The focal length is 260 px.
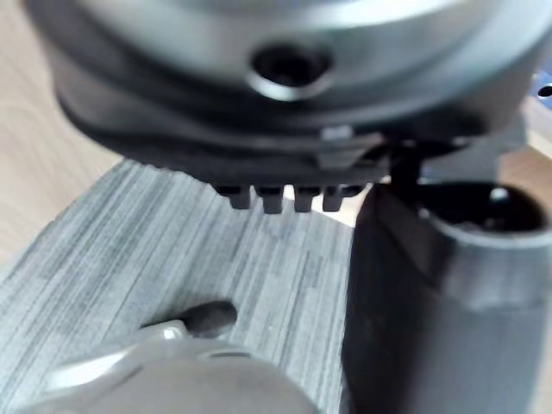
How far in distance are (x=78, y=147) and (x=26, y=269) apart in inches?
9.66

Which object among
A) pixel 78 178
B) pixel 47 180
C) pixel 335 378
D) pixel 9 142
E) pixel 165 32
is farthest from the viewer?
pixel 335 378

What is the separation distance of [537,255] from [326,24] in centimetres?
4.7

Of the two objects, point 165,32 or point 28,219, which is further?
point 28,219

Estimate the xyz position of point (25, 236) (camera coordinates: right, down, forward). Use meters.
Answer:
(-0.444, 0.019, 0.430)

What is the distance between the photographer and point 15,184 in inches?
13.72

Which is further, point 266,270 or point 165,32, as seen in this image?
point 266,270

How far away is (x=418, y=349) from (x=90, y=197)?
64.7 centimetres

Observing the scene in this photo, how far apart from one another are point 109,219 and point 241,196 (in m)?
0.549

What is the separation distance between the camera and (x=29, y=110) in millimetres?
305

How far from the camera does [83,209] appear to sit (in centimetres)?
51.3

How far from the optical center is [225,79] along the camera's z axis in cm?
4.2

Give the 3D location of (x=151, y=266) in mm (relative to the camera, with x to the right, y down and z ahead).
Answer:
(-279, 85, 527)

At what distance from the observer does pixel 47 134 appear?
349mm

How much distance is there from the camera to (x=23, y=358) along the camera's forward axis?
41.9 centimetres

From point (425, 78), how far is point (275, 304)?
593mm

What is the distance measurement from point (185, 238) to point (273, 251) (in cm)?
20.6

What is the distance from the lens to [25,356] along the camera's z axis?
1.378ft

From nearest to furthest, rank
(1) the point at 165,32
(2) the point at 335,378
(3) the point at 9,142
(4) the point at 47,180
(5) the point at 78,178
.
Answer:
1. (1) the point at 165,32
2. (3) the point at 9,142
3. (4) the point at 47,180
4. (5) the point at 78,178
5. (2) the point at 335,378

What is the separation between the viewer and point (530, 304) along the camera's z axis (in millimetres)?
39

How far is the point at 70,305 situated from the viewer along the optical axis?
462 mm

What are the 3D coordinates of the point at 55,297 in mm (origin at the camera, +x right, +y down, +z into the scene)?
(-415, 130, 458)

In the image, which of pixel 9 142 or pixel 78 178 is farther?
pixel 78 178
